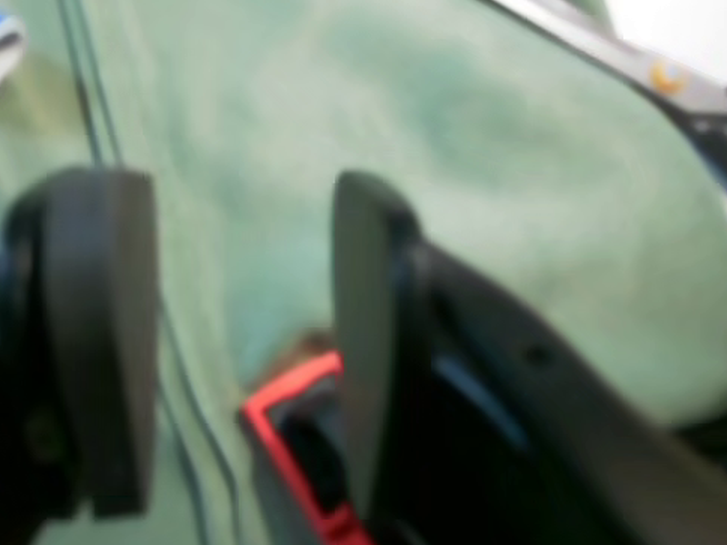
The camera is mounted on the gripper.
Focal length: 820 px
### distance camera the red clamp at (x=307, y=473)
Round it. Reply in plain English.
It's roughly 0.20 metres from the lens.

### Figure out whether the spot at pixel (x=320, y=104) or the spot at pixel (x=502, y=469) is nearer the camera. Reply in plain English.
The spot at pixel (x=502, y=469) is nearer.

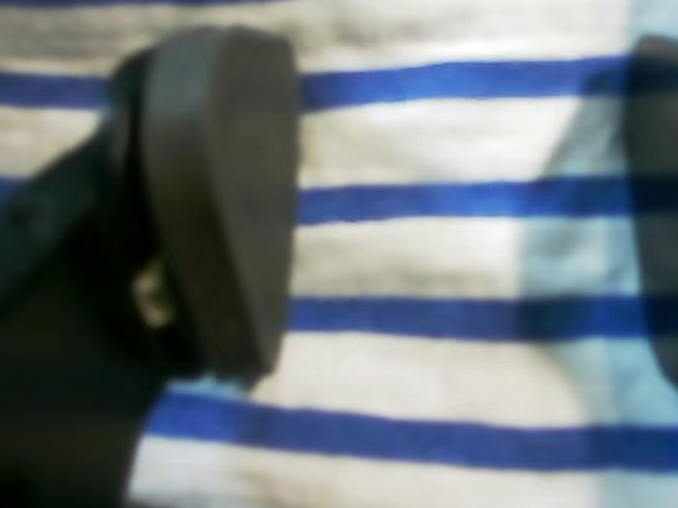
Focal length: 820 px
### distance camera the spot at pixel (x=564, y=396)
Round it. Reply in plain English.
It's roughly 0.11 metres from the lens.

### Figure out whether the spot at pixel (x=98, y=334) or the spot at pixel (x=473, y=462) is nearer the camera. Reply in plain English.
The spot at pixel (x=98, y=334) is nearer.

